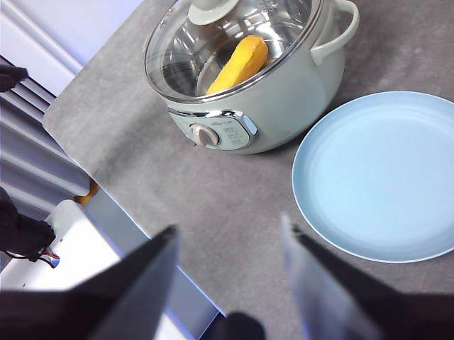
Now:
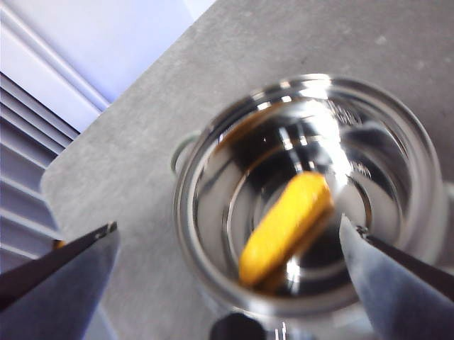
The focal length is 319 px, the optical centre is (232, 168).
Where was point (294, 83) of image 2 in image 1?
out of view
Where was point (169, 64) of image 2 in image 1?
[145, 11]
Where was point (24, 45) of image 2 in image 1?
[15, 26]
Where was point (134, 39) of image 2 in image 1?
[114, 16]
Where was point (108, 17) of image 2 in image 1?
out of view
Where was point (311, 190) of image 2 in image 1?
[251, 44]
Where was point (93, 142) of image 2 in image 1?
[84, 82]
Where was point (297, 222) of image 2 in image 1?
[242, 67]
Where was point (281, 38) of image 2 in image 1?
out of view
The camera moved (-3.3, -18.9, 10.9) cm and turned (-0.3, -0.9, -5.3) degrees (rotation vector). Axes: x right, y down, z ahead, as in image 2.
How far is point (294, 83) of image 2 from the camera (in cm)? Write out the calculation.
Match in image 1: out of view, so can't triangulate
Estimated depth ≈ 32.6 cm
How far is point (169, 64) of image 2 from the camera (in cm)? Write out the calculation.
Match in image 1: (145, 11)
Lens distortion: small
Without the rotation = (145, 11) rotated by (0.3, 0.9, 5.3) degrees = (165, 2)
Parallax in y = 2 - 64 = -62 px
Pixels from centre = 2 - 168 = -166 px
Depth = (focal length * move down - pixels from centre * move ahead) / parallax = (319 * (-18.9) - (-166) * 10.9) / (-62) = (-6029.1 - (-1809.4)) / (-62) = -4219.7 / (-62) = 68.1 cm
